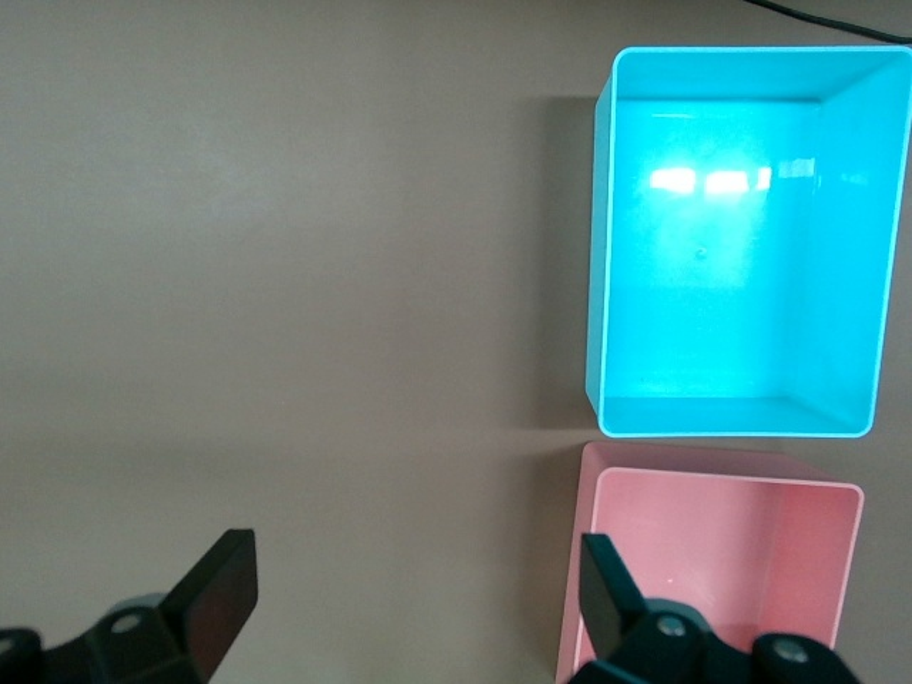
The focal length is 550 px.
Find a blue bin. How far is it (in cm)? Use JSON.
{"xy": [751, 163], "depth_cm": 53.7}
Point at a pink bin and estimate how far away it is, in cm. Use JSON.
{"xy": [743, 535], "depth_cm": 59.0}
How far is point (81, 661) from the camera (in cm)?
10.0
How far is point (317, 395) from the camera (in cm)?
57.6
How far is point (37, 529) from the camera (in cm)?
60.0
